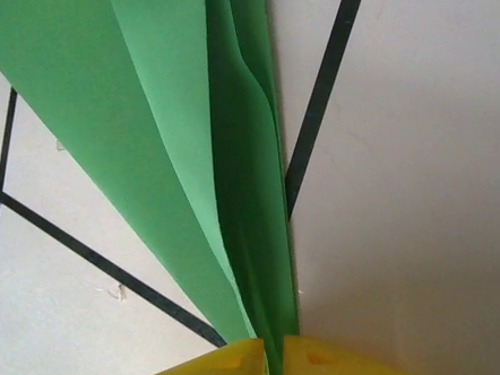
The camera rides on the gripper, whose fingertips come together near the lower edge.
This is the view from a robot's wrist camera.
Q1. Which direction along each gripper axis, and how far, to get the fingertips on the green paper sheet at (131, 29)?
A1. 3.5 cm left / 6.0 cm up / 4.8 cm forward

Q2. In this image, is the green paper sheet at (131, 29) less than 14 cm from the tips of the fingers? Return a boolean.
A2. true

